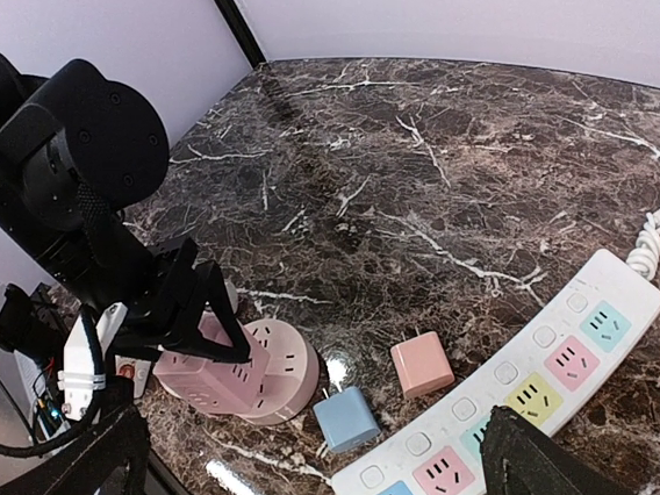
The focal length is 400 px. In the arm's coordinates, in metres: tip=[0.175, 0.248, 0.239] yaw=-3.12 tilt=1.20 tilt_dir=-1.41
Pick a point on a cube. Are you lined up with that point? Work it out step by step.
Cube: pixel (203, 364)
Going straight down, the gripper lands at: (421, 486)
Error right in the picture ≈ -0.123 m
Error up in the picture ≈ 0.080 m
Picture right, in the arm's axes = (cos(yaw), sin(yaw)) = (cos(-3.12), sin(-3.12)) = (-1.000, -0.022)
Picture up, in the arm's axes = (-sin(yaw), cos(yaw)) = (0.022, -1.000)
Move = error right · picture right + error up · picture up = -0.123 · (-1.000, -0.022) + 0.080 · (0.022, -1.000) = (0.125, -0.077) m
New position = tip + move = (0.175, 0.248) + (0.125, -0.077) = (0.300, 0.171) m
Distance to move = √(0.125² + (-0.077)²) = 0.147 m
Lined up (within 0.02 m)? 0.147 ≥ 0.02, so no
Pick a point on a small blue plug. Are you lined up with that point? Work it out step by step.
Small blue plug: pixel (346, 417)
Going straight down, the gripper lands at: (421, 486)
Error right in the picture ≈ -0.054 m
Error up in the picture ≈ 0.063 m
Picture right, in the arm's axes = (cos(yaw), sin(yaw)) = (cos(-3.12), sin(-3.12)) = (-1.000, -0.022)
Picture up, in the arm's axes = (-sin(yaw), cos(yaw)) = (0.022, -1.000)
Move = error right · picture right + error up · picture up = -0.054 · (-1.000, -0.022) + 0.063 · (0.022, -1.000) = (0.055, -0.062) m
New position = tip + move = (0.175, 0.248) + (0.055, -0.062) = (0.230, 0.186) m
Distance to move = √(0.055² + (-0.062)²) = 0.083 m
Lined up (within 0.02 m)? 0.083 ≥ 0.02, so no
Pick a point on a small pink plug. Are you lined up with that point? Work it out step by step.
Small pink plug: pixel (422, 364)
Going straight down, the gripper lands at: (421, 486)
Error right in the picture ≈ 0.011 m
Error up in the picture ≈ 0.098 m
Picture right, in the arm's axes = (cos(yaw), sin(yaw)) = (cos(-3.12), sin(-3.12)) = (-1.000, -0.022)
Picture up, in the arm's axes = (-sin(yaw), cos(yaw)) = (0.022, -1.000)
Move = error right · picture right + error up · picture up = 0.011 · (-1.000, -0.022) + 0.098 · (0.022, -1.000) = (-0.009, -0.098) m
New position = tip + move = (0.175, 0.248) + (-0.009, -0.098) = (0.166, 0.150) m
Distance to move = √((-0.009)² + (-0.098)²) = 0.098 m
Lined up (within 0.02 m)? 0.098 ≥ 0.02, so no
